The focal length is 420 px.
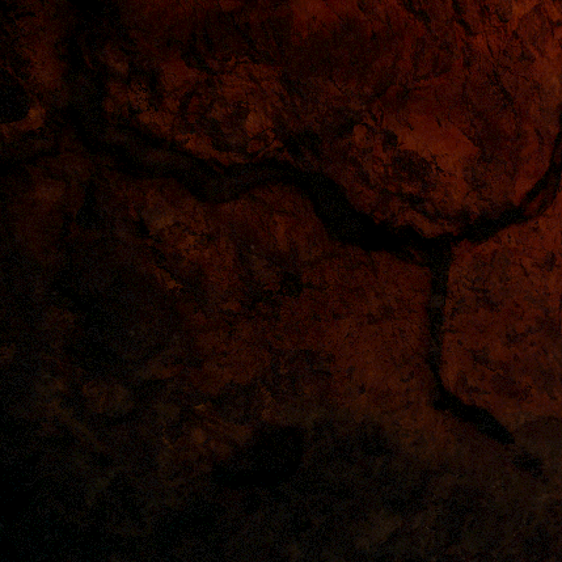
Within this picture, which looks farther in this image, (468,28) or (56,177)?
(468,28)

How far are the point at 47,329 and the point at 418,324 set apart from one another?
1.13m

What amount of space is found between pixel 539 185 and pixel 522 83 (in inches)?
14.9

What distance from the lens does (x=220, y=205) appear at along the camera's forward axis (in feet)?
3.96

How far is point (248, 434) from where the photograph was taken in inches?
50.5

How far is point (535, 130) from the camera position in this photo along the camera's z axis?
1534 mm

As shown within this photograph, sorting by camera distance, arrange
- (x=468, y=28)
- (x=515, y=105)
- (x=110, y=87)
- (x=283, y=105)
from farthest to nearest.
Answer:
1. (x=515, y=105)
2. (x=468, y=28)
3. (x=283, y=105)
4. (x=110, y=87)

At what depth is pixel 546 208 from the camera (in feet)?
5.22

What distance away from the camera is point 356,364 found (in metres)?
1.39

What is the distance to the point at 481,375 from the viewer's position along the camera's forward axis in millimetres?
1500

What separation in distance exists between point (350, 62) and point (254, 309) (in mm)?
778

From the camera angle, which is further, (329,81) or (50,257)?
(329,81)

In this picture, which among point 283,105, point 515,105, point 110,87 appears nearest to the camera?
point 110,87

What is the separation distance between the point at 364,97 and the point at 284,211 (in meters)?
0.43

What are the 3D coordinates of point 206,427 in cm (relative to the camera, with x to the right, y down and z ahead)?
(-21, 44, 124)

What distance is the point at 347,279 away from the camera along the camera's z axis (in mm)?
1383

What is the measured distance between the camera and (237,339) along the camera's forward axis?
1249 mm

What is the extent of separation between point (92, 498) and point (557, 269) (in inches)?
73.7

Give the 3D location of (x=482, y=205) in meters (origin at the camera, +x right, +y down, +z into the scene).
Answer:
(0.75, -0.28, 1.51)

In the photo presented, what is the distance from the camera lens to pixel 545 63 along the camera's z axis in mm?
1486

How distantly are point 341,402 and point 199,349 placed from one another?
0.51 metres

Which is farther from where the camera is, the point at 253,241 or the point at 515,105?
the point at 515,105

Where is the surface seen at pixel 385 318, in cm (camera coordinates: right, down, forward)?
(37, 14, 143)
